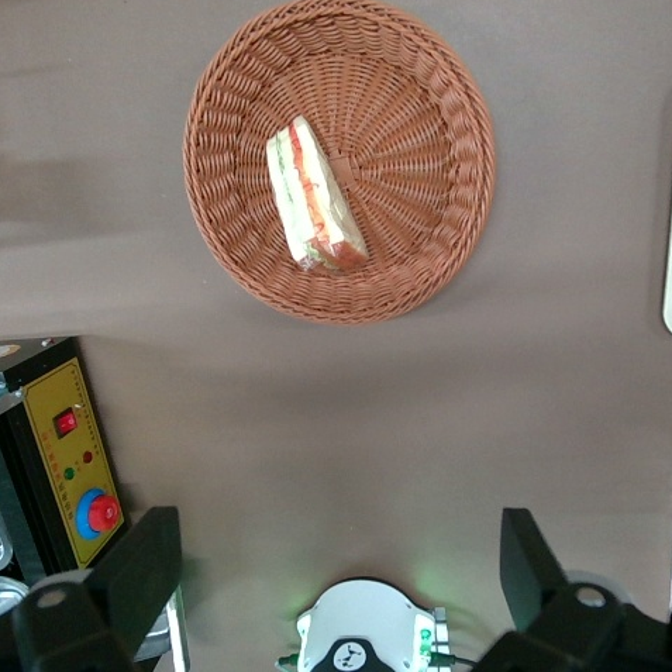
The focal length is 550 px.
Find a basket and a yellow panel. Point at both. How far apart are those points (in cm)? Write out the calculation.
Basket: pixel (234, 250), depth ≈ 55.2 cm
Yellow panel: pixel (65, 461), depth ≈ 60.2 cm
Offset across the image ≈ 30.3 cm
Depth offset = 60.2 - 55.2 = 5.0 cm
Total distance = √(offset across the image² + depth offset²) = √(30.3² + 5.0²) = 30.7 cm
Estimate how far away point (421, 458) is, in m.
0.66
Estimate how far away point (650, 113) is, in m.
0.52
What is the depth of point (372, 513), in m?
0.69
